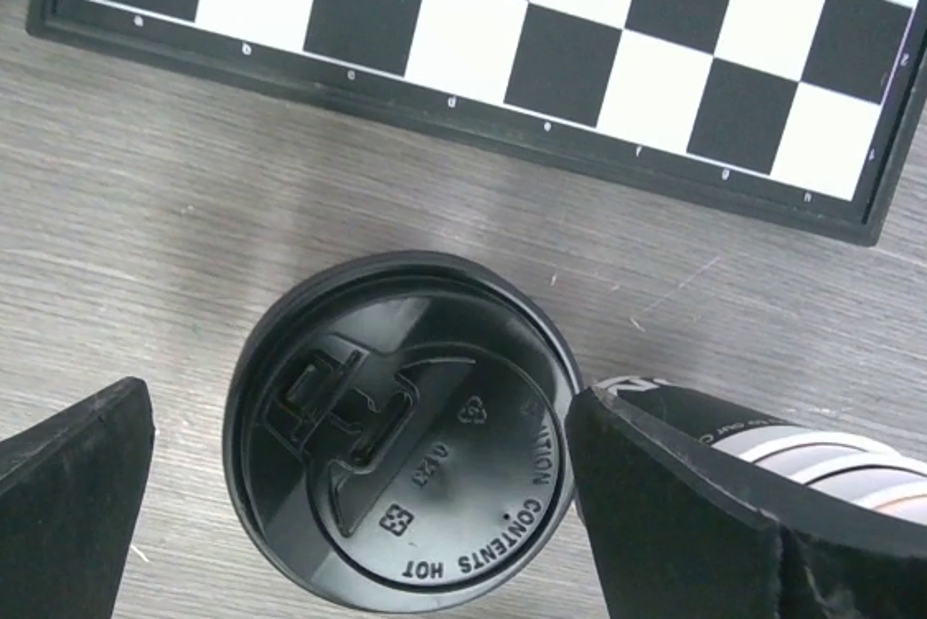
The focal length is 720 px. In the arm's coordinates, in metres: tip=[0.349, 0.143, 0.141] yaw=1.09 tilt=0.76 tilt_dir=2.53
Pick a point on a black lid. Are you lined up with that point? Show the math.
Black lid: at (408, 382)
Spot straight below the gripper: (354, 394)
Error right in the picture ≈ 0.012 m
Error up in the picture ≈ 0.003 m
Picture right, in the arm's axes = (cos(yaw), sin(yaw)) = (cos(1.09), sin(1.09)) = (0.462, 0.887)
Picture up, in the arm's axes = (-sin(yaw), cos(yaw)) = (-0.887, 0.462)
Move = error right × picture right + error up × picture up = 0.012 × (0.462, 0.887) + 0.003 × (-0.887, 0.462) = (0.003, 0.012) m
New position = tip + move = (0.349, 0.143) + (0.003, 0.012) = (0.352, 0.155) m
Length of the move = √(0.003² + 0.012²) = 0.012 m
Lined up (within 0.02 m)? 0.012 < 0.02, so yes
